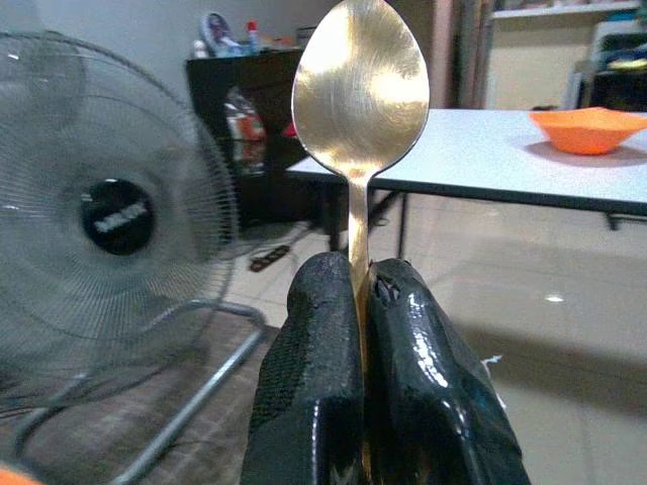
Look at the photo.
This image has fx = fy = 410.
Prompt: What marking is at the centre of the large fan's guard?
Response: There is a round black badge with pale lettering on it.

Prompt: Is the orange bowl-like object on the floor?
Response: No, it is on top of the white table.

Prompt: Which is nearest the camera out of the point at (445, 189) and the gold spoon at (361, 91)?
Response: Looks like the gold spoon at (361, 91).

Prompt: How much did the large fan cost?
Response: The photo can't show what the fan cost, so I can't tell.

